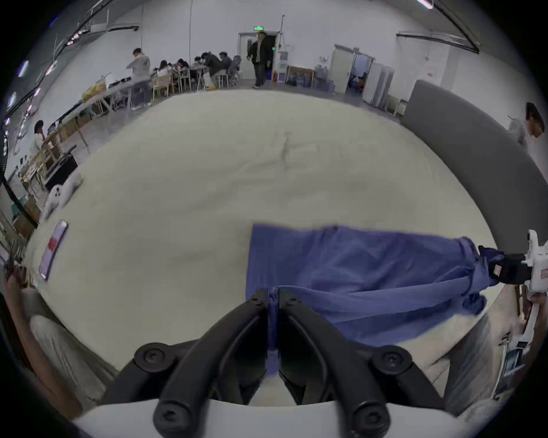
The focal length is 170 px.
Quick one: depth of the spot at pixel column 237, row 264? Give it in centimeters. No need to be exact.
21 centimeters
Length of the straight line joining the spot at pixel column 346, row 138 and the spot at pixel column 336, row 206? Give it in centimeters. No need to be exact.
37 centimeters
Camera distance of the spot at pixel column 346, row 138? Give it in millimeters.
510 millimeters
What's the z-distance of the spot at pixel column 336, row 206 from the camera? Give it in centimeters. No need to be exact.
29 centimeters
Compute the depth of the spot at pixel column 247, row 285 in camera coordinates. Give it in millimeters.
185 millimeters
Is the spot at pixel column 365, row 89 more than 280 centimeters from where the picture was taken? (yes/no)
yes
